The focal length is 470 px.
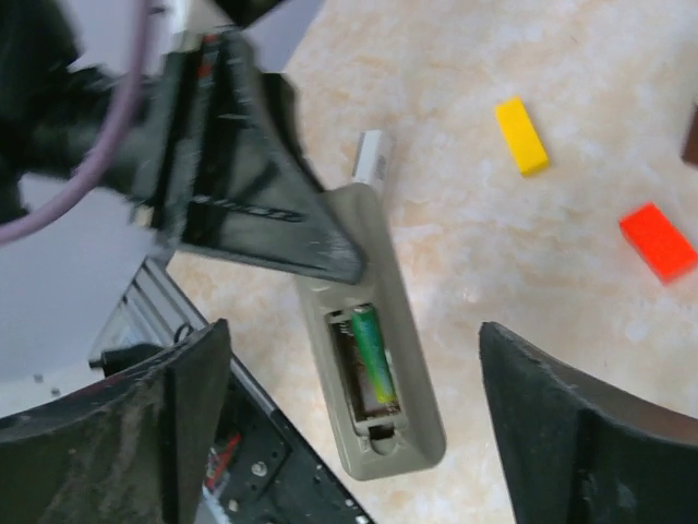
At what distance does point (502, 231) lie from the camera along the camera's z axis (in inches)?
15.88

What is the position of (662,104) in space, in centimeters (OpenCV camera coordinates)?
(24.5, -12.3, 35.6)

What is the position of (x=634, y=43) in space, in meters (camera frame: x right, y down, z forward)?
(0.239, -0.183, 0.384)

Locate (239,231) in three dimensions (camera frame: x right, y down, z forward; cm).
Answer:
(-4.8, -1.3, 21.2)

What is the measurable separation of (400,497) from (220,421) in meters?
0.216

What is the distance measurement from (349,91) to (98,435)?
0.550m

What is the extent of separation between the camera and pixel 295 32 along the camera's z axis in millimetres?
679

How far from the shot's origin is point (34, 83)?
22.3 cm

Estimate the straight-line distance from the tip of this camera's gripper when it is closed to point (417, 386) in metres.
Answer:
0.072

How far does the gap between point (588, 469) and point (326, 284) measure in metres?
0.145

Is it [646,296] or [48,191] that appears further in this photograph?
[48,191]

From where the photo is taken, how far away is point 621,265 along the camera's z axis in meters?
0.340

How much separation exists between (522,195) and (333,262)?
260 mm

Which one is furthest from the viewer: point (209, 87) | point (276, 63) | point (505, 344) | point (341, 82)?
point (276, 63)

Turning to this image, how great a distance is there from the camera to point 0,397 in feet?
1.201

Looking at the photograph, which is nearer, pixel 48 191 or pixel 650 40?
pixel 650 40

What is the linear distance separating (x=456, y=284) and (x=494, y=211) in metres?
0.073

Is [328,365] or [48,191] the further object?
[48,191]

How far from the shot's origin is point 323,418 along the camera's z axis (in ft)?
1.499

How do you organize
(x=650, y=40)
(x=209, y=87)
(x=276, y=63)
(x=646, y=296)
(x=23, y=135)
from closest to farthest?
(x=209, y=87) → (x=23, y=135) → (x=646, y=296) → (x=650, y=40) → (x=276, y=63)

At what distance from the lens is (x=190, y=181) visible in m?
0.203

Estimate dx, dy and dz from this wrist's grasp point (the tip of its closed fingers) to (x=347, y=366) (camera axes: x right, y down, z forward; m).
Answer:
(-0.002, 0.025, 0.063)

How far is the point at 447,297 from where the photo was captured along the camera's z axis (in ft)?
1.365

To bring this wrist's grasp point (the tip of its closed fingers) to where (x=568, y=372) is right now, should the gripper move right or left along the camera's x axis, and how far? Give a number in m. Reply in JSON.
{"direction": "right", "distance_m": 0.046}

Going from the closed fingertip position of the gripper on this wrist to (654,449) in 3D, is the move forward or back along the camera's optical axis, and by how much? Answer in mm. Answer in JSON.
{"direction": "back", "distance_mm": 89}

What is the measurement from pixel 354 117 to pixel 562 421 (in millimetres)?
507

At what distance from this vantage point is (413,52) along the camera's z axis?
52.7cm
